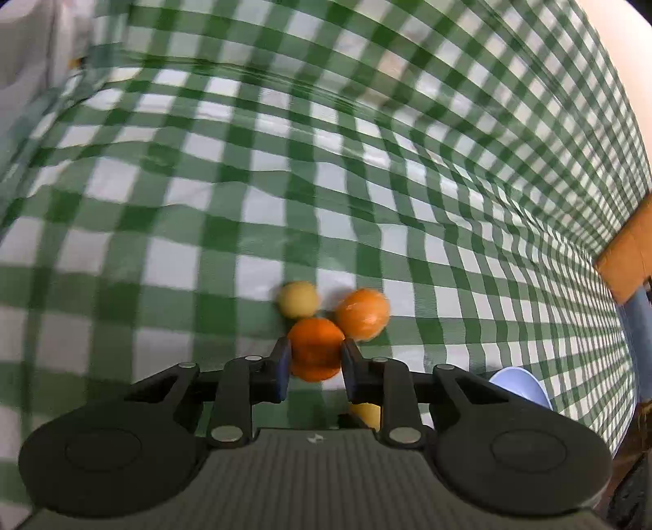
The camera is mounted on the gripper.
**What's the distance from my viewpoint to the small pale yellow round fruit at [298, 300]? No need to be exact.**
Maybe 0.19m.

**So how far away from us is the spot at pixel [252, 242] in this picture? No need to be exact.**
0.21m or so.

**Find the distance between the spot at pixel [111, 203] and the camera. No need to be exact.**
About 0.17m.

